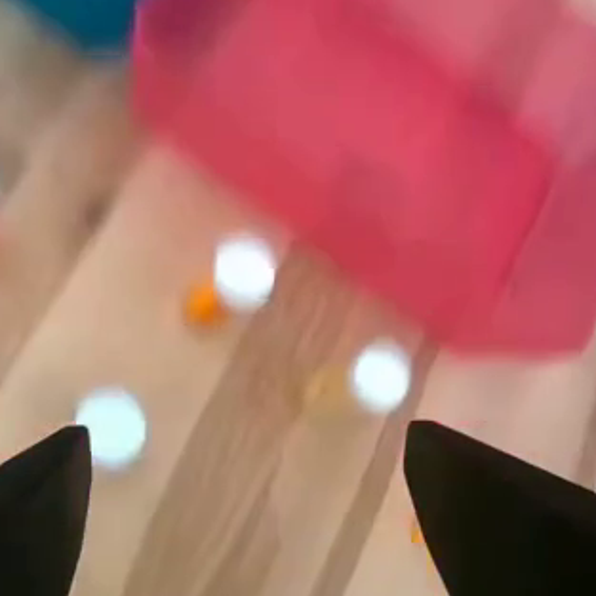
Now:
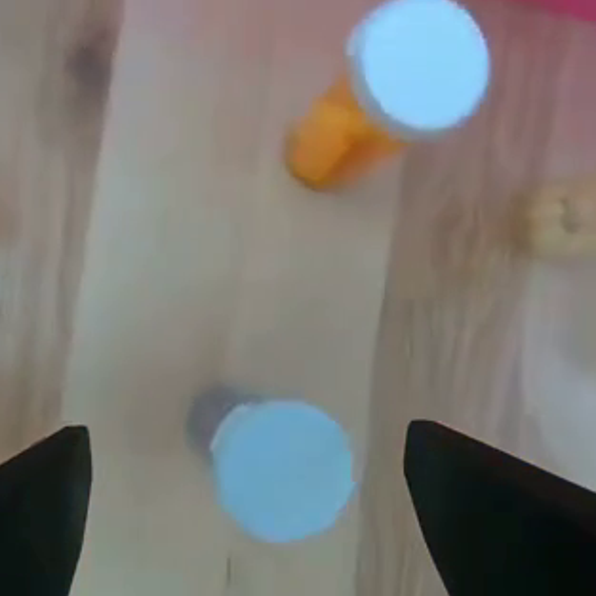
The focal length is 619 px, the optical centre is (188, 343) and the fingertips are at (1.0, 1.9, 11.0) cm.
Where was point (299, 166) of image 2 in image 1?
[186, 313]
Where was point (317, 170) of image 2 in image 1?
[191, 318]
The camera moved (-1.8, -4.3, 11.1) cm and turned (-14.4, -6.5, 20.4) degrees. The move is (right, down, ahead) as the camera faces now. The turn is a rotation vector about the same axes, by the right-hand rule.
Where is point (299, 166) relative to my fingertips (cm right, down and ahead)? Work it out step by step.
Same point in image 1: (186, 313)
Lens distortion: small
Corrected for the turn = (186, 313) rotated by (14.4, 6.5, -20.4) degrees = (217, 144)
Shift in x = 217 − 299 = -82 px
Pixels from centre = 217 − 188 = 29 px
Depth = (focal length × move right − pixels from centre × move ahead) / shift = (619 × (-1.8) − 29 × 11.1) / (-82) = (-1114.2 − 321.9) / (-82) = -1436.1 / (-82) = 17.5 cm
Right of the camera = (x − centre x) × depth / focal length = (299 − 188) × 17.5 / 619 = 3.1 cm
Down from the camera = (y − centre y) × depth / focal length = (166 − 343) × 17.5 / 619 = -5.0 cm
From the fingertips = (right, down, depth) − fingertips = (3.1, -5.0, 17.5) − (1.0, 1.9, 11.0) = (2.1, -6.9, 6.5) cm
Between the fingers? no
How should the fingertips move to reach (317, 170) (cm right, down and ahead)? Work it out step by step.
Same point in image 1: (191, 318)
Lens distortion: small
Corrected for the turn = (191, 318) rotated by (14.4, 6.5, -20.4) degrees = (224, 147)
Shift in x = 224 − 317 = -93 px
Pixels from centre = 224 − 188 = 36 px
Depth = (focal length × move right − pixels from centre × move ahead) / shift = (619 × (-1.8) − 36 × 11.1) / (-93) = (-1114.2 − 399.6) / (-93) = -1513.8 / (-93) = 16.3 cm
Right of the camera = (x − centre x) × depth / focal length = (317 − 188) × 16.3 / 619 = 3.4 cm
Down from the camera = (y − centre y) × depth / focal length = (170 − 343) × 16.3 / 619 = -4.6 cm
From the fingertips = (right, down, depth) − fingertips = (3.4, -4.6, 16.3) − (1.0, 1.9, 11.0) = (2.4, -6.5, 5.3) cm
Between the fingers? no
